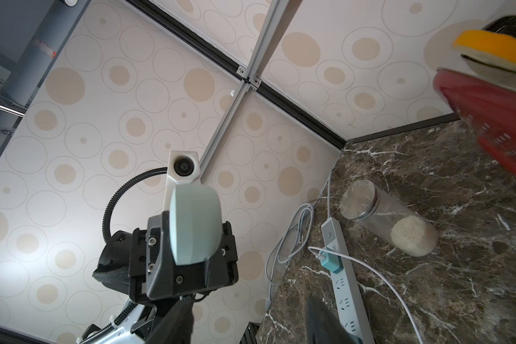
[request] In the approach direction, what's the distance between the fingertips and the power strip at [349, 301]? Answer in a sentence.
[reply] The forward distance from the fingertips along the tool axis to the power strip at [349, 301] is 224 millimeters.
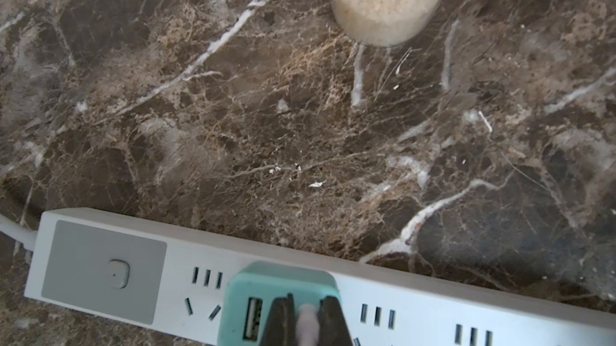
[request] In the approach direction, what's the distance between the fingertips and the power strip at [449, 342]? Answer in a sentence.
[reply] The forward distance from the fingertips along the tool axis to the power strip at [449, 342] is 20 millimeters.
